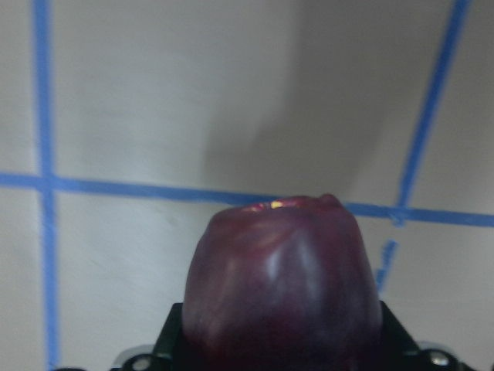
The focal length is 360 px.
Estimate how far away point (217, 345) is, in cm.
13.7
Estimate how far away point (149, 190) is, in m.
0.233
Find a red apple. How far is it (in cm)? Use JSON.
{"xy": [282, 294], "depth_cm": 13.7}
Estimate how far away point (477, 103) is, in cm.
23.0
